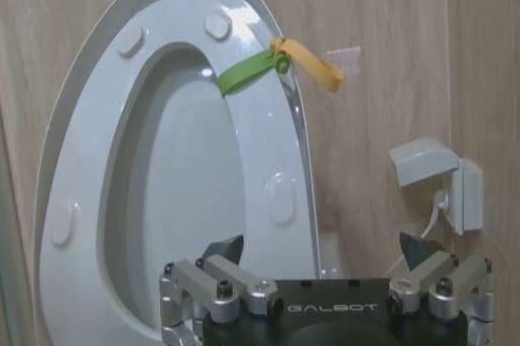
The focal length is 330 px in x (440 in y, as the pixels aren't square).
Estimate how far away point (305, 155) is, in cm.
40.9
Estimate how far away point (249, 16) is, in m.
0.462
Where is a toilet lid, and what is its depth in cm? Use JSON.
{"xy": [160, 167], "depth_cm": 48.7}
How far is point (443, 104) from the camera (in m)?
0.720
